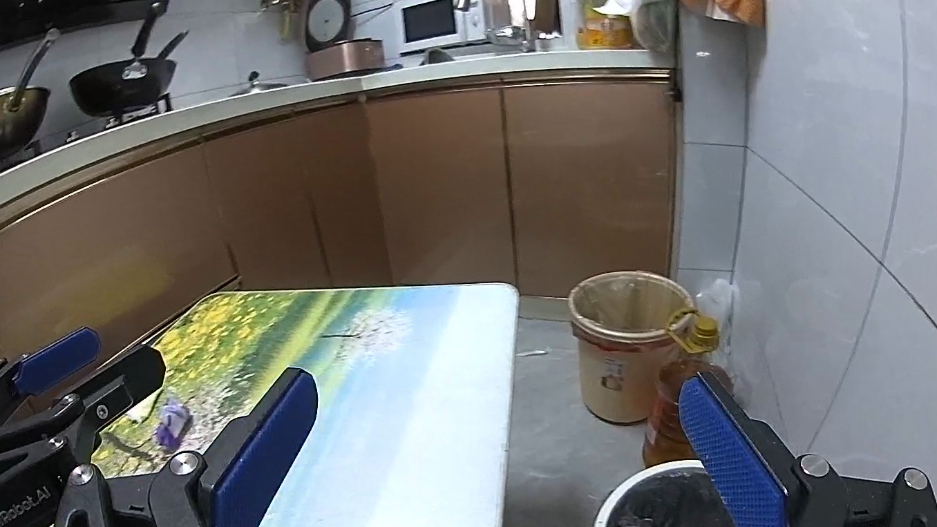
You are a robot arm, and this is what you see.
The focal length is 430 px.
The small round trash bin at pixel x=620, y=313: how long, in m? 0.347 m
